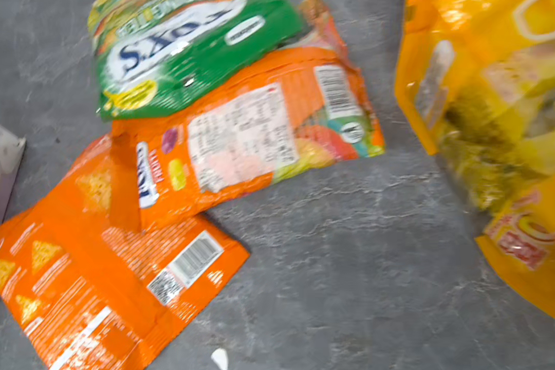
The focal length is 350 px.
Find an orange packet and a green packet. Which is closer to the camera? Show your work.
Orange packet: pixel (103, 290), depth ≈ 20.1 cm
Green packet: pixel (181, 24), depth ≈ 22.4 cm
Comparison: 20.1 < 22.4
Closer: orange packet
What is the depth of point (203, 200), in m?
0.203
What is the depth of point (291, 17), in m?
0.206
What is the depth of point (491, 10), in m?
0.146
